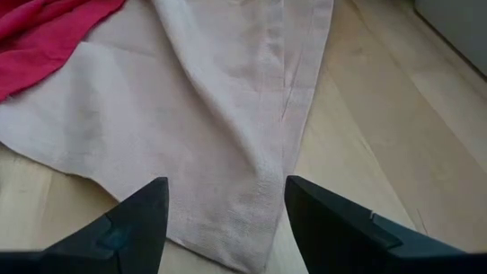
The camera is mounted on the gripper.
the red cloth at (8, 39) left-right relation to gripper: left
the tan cloth at (174, 101) left-right relation to gripper: left
distance from camera to the tan cloth at (174, 101): 19.8 centimeters
forward reach from fingertips to the red cloth at (8, 39): 16.9 centimeters
